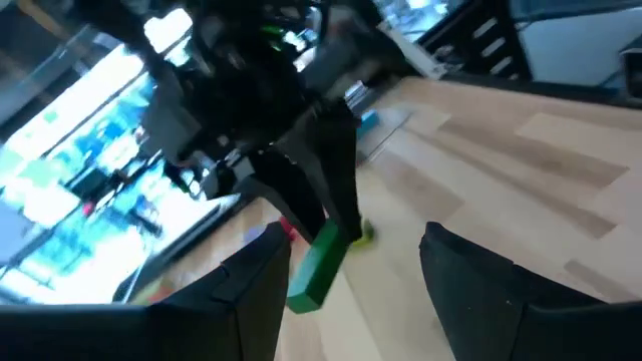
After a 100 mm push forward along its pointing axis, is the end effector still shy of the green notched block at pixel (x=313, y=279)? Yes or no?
no

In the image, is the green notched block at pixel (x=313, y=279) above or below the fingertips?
below

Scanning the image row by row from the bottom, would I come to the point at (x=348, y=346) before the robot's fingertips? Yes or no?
yes

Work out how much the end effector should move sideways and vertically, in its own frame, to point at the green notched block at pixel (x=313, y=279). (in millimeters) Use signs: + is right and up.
-16, -59

